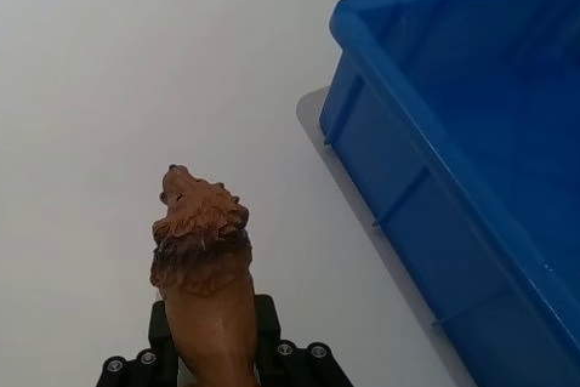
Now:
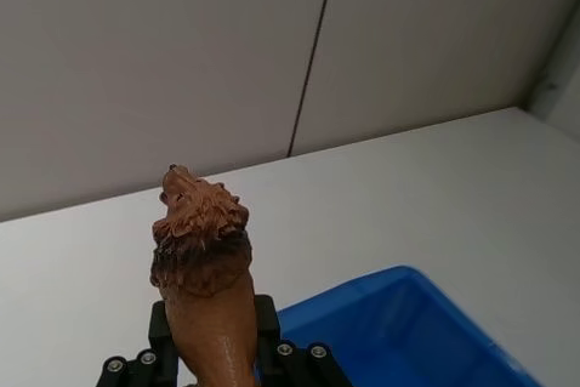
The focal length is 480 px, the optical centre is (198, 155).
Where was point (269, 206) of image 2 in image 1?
out of view
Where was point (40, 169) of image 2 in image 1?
out of view
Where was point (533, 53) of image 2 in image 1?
out of view
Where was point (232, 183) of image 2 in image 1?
out of view
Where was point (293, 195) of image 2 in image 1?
out of view
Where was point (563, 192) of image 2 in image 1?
out of view
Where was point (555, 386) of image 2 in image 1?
out of view
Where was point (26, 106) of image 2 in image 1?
out of view
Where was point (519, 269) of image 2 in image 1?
out of view
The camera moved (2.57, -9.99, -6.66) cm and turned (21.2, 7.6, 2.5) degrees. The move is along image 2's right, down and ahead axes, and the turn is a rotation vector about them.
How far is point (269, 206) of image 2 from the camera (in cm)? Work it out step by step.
In image 1: out of view, so can't triangulate
Depth by eye ≈ 48.6 cm
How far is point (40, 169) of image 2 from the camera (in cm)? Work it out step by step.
In image 1: out of view, so can't triangulate
Depth by eye ≈ 43.1 cm
